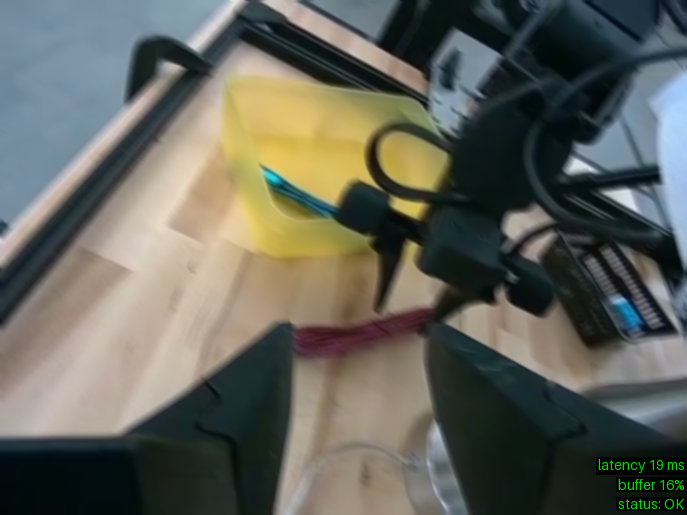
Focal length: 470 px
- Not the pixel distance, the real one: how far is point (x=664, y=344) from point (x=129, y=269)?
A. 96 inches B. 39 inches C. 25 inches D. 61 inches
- C
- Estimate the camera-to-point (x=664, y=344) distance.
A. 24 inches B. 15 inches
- A
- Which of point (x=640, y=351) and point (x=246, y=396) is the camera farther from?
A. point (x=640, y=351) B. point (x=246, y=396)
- A
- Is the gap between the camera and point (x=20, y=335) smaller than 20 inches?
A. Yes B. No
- A
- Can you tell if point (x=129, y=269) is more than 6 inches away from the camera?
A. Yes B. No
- A
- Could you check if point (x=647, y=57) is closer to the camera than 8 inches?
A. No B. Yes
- A
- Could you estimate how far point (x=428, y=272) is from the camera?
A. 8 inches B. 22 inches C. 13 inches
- C
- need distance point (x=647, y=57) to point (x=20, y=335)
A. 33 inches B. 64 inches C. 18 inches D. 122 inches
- C
